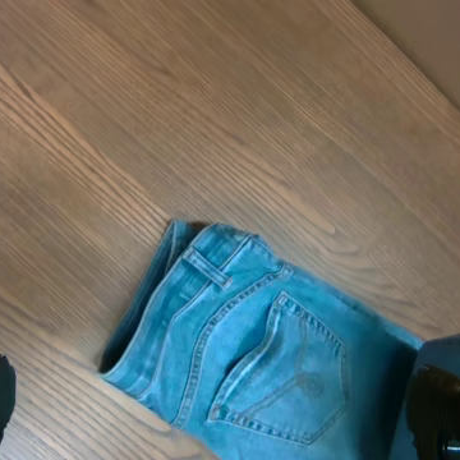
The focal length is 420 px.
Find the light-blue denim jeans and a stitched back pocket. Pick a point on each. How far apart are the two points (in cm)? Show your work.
Light-blue denim jeans: at (253, 355), depth ≈ 42.7 cm
Stitched back pocket: at (281, 391), depth ≈ 43.1 cm
Difference in the image plane ≈ 4.9 cm
Depth difference = 43.1 - 42.7 = 0.4 cm
Distance = sqrt(difference in the image plane^2 + depth difference^2) = sqrt(4.9^2 + 0.4^2) = 4.9 cm
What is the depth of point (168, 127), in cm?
45.6
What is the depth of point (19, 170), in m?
0.412
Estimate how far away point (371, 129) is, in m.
0.521
